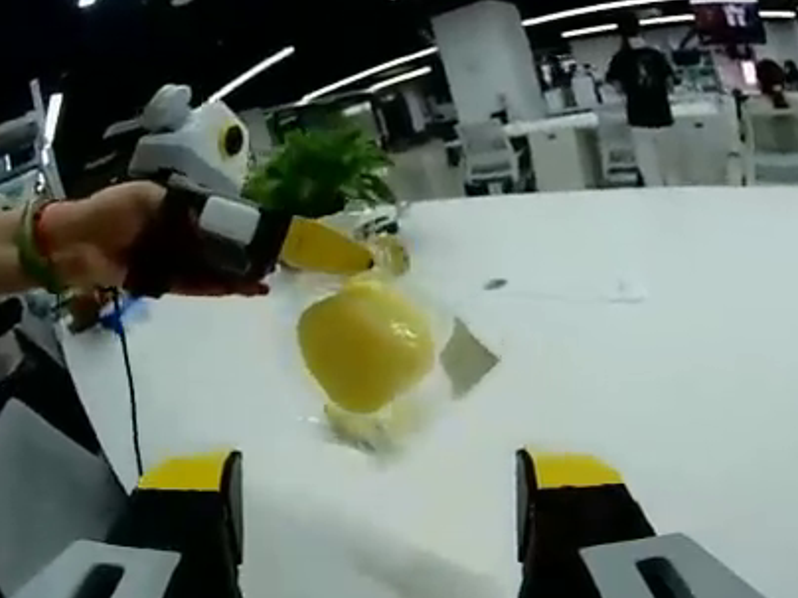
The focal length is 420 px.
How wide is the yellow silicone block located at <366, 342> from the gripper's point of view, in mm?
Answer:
75 mm, roughly.
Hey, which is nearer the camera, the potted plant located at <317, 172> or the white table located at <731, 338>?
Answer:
The white table, I think.
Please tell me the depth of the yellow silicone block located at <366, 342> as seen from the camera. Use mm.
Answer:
I'd say 228 mm.
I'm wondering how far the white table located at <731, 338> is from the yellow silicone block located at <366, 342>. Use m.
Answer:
I'd say 0.423 m.
